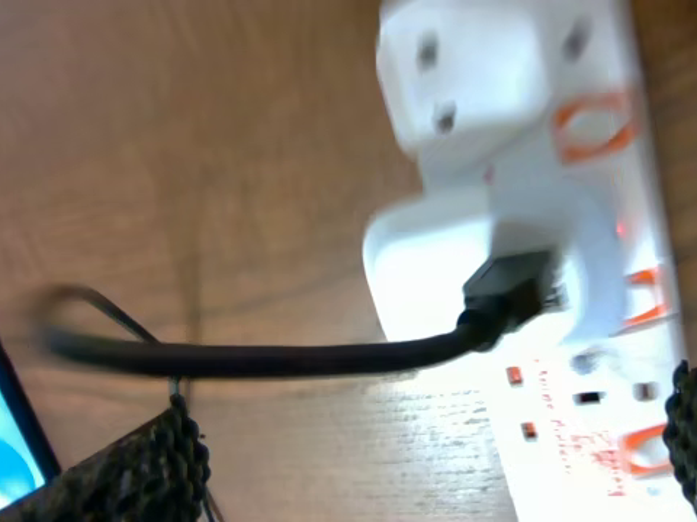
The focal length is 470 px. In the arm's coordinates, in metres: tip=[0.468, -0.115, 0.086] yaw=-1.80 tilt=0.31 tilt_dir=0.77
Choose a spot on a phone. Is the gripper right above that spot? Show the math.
Phone: pixel (5, 447)
Where the gripper would land: (483, 288)
Error right in the image ≈ -0.296 m
Error up in the image ≈ -0.134 m
Image right, in the arm's axes = (cos(yaw), sin(yaw)) = (cos(-1.80), sin(-1.80)) = (-0.227, -0.974)
Image up, in the arm's axes = (-sin(yaw), cos(yaw)) = (0.974, -0.227)
Move = error right × image right + error up × image up = -0.296 × (-0.227, -0.974) + (-0.134) × (0.974, -0.227) = (-0.063, 0.319) m
Goal = tip + move = (0.468, -0.115) + (-0.063, 0.319) = (0.405, 0.204) m
Distance to move = √((-0.063)² + 0.319²) = 0.325 m
Lined up (within 0.02 m)? 0.325 ≥ 0.02, so no
